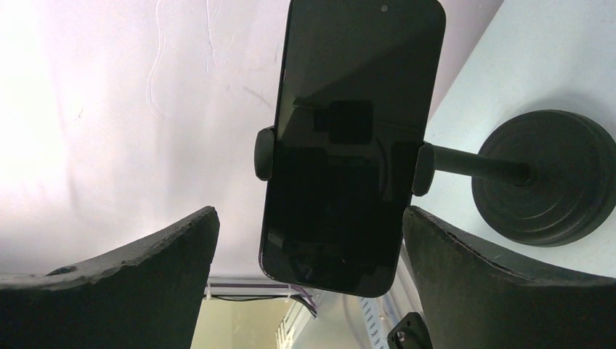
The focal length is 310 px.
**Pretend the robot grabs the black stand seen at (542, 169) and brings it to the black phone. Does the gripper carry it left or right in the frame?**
left

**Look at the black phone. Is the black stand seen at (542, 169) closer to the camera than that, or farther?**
farther

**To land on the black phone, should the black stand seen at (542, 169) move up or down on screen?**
up

